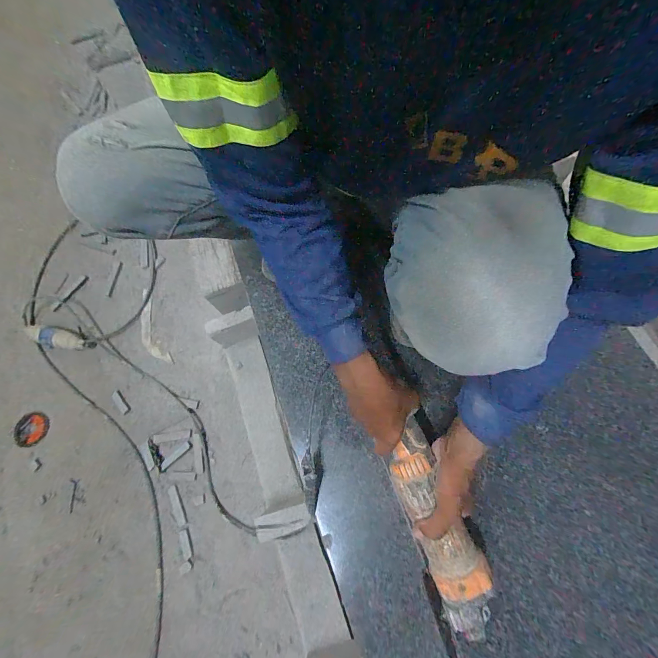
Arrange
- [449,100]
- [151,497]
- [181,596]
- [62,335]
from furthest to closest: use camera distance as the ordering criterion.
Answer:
[62,335], [151,497], [181,596], [449,100]

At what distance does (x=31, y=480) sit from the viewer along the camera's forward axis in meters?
0.714

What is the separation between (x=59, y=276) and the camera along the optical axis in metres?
0.897

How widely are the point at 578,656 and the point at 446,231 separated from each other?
62.4 centimetres

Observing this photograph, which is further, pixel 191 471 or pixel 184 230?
pixel 191 471

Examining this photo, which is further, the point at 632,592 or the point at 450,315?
the point at 632,592

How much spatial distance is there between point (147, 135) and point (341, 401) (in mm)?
472

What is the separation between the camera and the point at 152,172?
0.339 metres

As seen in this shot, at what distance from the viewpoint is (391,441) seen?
41.1 cm

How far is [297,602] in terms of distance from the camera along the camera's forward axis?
59.2cm

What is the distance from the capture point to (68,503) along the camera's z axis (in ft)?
2.305

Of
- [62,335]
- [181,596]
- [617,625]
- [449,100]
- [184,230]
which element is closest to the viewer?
[449,100]

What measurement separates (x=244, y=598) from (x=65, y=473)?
0.482 m

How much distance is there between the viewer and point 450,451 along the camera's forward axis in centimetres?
39.9

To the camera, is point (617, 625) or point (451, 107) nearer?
point (451, 107)

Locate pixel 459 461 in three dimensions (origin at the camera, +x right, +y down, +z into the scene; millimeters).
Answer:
(158, 159, 384)

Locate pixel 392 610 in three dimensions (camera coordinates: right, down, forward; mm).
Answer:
(95, 422, 477)

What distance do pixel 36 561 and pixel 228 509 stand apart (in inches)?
15.85

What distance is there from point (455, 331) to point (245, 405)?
24.45 inches

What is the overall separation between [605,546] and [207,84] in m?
0.763

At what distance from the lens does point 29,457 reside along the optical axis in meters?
0.733

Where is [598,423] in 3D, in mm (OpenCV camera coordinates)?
(453, 158, 534)

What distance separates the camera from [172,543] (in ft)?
2.163
